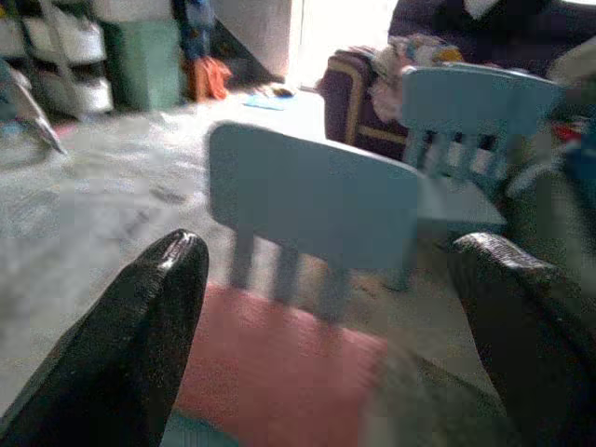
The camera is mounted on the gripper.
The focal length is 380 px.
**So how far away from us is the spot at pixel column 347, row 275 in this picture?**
65.1 centimetres.

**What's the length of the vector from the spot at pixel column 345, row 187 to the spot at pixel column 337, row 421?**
33.9 centimetres.

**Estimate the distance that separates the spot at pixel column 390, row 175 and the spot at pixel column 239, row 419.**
40.9 centimetres.

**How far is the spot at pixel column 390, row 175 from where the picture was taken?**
56.4 centimetres.

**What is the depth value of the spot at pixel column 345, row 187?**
59.5 centimetres.

